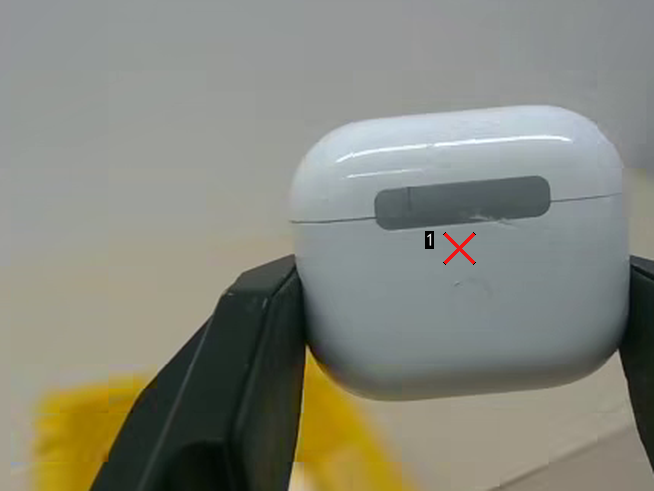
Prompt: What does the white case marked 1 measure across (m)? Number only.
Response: 0.047

